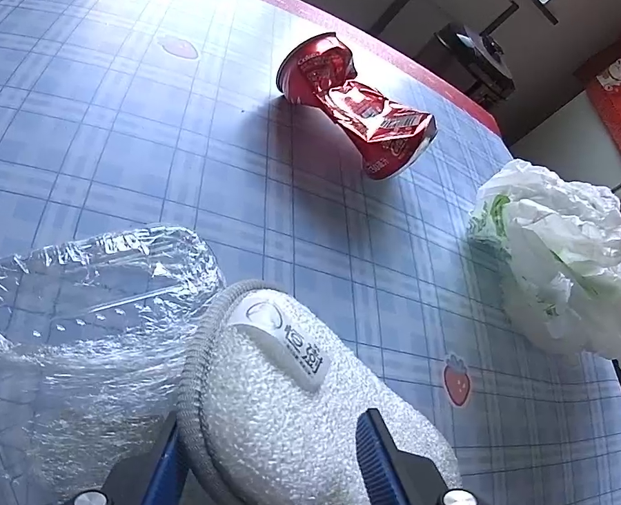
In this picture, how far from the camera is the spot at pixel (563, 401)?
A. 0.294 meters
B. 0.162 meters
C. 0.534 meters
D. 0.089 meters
A
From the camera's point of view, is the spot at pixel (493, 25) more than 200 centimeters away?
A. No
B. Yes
A
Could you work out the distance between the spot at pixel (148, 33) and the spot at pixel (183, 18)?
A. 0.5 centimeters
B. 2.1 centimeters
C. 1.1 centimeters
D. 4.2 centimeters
D
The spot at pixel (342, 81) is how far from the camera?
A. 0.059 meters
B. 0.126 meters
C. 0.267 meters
C
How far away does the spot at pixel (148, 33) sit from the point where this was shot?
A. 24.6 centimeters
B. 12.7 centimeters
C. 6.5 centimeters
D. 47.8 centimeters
A
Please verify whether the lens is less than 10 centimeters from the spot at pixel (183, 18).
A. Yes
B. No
B
